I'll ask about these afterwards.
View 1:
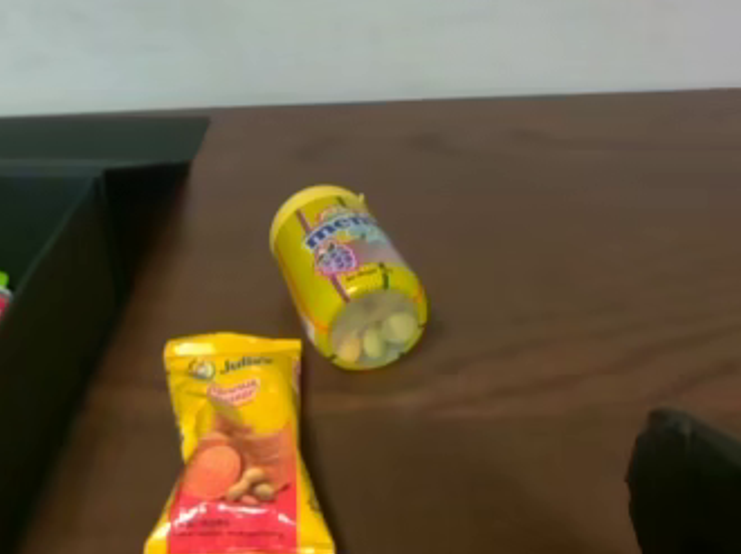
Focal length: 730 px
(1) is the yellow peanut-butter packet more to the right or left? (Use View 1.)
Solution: left
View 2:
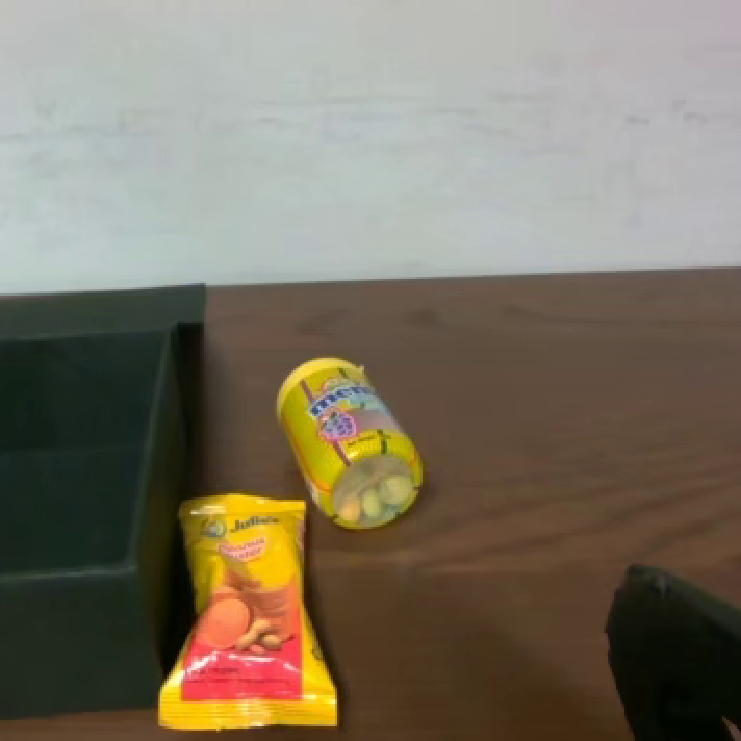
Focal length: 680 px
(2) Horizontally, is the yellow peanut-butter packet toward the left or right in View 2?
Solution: left
